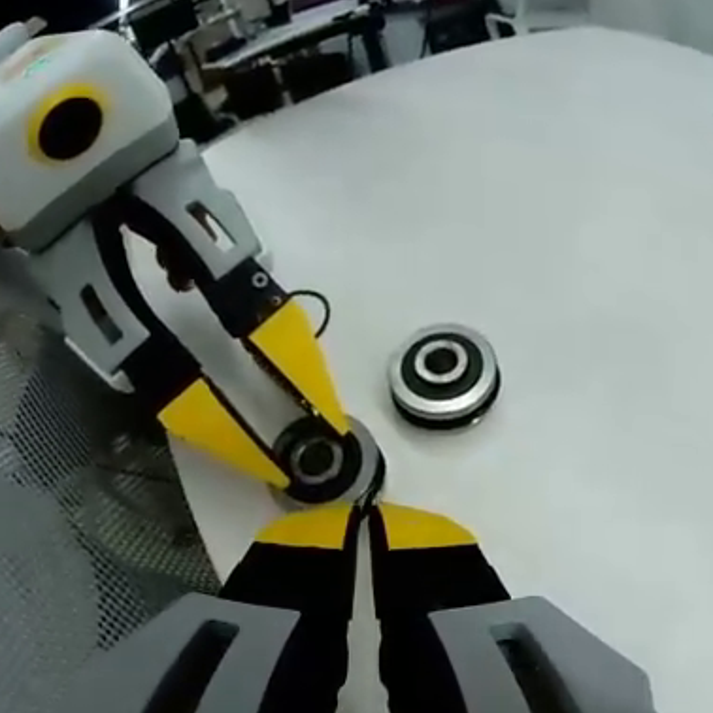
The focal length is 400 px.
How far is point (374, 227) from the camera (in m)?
0.256
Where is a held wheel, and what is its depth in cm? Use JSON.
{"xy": [325, 459], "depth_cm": 13.1}
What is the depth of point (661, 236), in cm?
18.9
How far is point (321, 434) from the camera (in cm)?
13.8
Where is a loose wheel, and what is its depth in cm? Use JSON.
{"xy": [442, 372], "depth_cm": 14.6}
